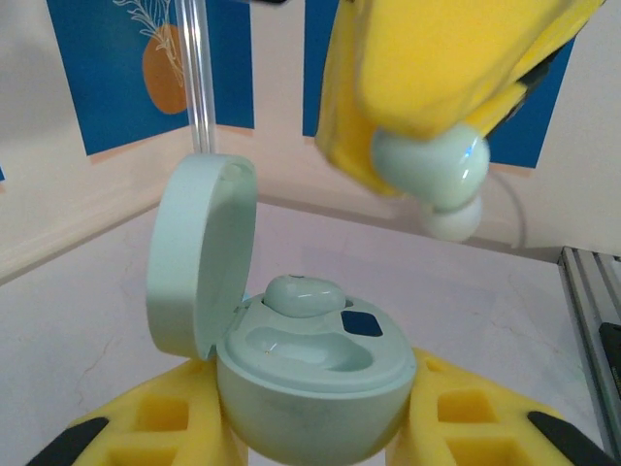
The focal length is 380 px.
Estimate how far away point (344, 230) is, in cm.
67.5
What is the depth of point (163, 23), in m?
0.698
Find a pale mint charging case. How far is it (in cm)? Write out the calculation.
Pixel: (317, 368)
Endpoints: (160, 206), (378, 449)
Size in the image = √((378 - 160)² + (449 - 206)²) = 326 px
Actual size ≈ 5.5 cm
Distance from the camera = focal length × actual size / size in the image = 380 × 5.5 / 326 = 6.4 cm
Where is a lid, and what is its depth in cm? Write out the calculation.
Pixel: (197, 320)
Endpoints: (183, 356), (216, 156)
Size in the image = √((216 - 183)² + (356 - 156)²) = 203 px
Actual size ≈ 3.5 cm
Distance from the camera = focal length × actual size / size in the image = 380 × 3.5 / 203 = 6.6 cm
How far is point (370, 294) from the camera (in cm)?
51.3
